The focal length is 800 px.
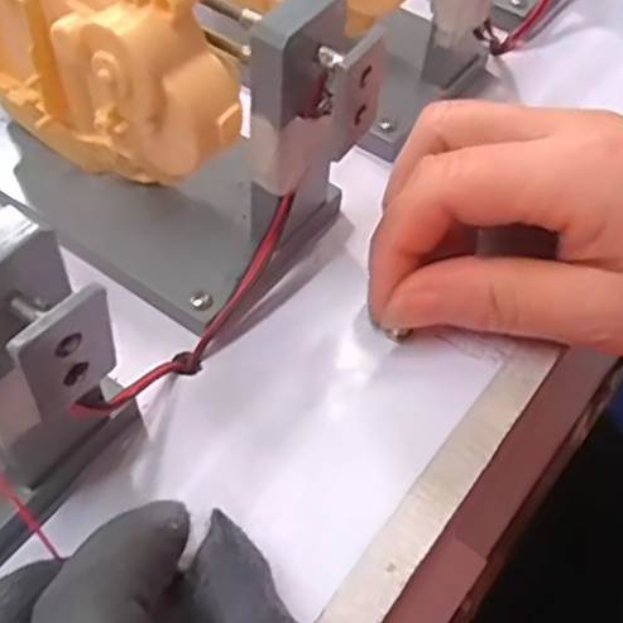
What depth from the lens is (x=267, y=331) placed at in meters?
0.237

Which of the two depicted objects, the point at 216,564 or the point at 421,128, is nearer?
the point at 216,564

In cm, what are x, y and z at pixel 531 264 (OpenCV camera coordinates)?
(6.1, -1.3, 22.2)

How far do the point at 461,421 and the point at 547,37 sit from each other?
191mm

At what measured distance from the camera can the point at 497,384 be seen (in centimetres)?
23.1

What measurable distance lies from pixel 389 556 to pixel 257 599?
40mm

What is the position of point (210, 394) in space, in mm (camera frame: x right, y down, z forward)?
(-29, 24, 224)

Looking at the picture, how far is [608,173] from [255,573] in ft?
0.436

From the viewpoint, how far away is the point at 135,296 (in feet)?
0.796

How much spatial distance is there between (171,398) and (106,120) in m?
0.078

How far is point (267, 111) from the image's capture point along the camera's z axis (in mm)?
206

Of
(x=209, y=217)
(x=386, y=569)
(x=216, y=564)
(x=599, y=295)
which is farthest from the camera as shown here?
(x=209, y=217)

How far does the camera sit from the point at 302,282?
25.0 cm

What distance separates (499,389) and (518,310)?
0.082ft

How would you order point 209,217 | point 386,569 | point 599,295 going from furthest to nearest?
point 209,217 > point 599,295 > point 386,569

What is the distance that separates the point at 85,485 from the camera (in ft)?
0.675

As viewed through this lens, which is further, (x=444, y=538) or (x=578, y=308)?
(x=444, y=538)

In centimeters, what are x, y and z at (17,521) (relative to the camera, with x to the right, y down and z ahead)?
(-7.2, 5.2, 19.2)

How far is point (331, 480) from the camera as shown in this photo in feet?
0.700

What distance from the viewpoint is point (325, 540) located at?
0.202 m

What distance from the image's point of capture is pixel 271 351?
0.765 feet

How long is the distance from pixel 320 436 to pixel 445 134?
0.308ft
